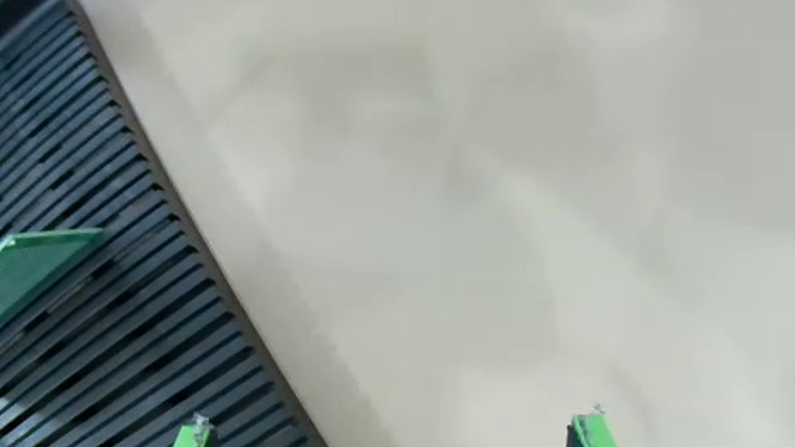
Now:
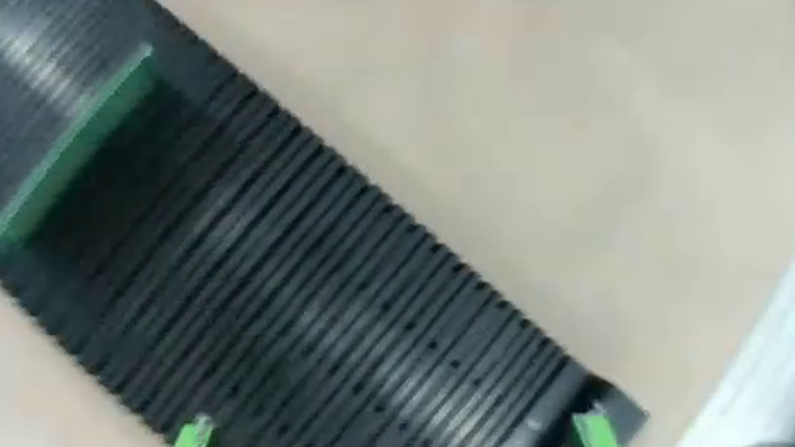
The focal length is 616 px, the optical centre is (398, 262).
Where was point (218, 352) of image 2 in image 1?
out of view
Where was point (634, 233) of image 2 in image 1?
out of view
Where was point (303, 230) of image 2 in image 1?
out of view
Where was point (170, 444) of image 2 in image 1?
out of view
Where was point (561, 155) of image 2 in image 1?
out of view
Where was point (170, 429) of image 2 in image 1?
out of view
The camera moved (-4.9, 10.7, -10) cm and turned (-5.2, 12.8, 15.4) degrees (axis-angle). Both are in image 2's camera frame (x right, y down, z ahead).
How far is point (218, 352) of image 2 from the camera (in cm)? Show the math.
Same point in image 1: out of view, so can't triangulate
Estimated depth ≈ 30.6 cm
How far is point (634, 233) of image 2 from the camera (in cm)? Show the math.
Same point in image 1: out of view, so can't triangulate
Estimated depth ≈ 36.5 cm
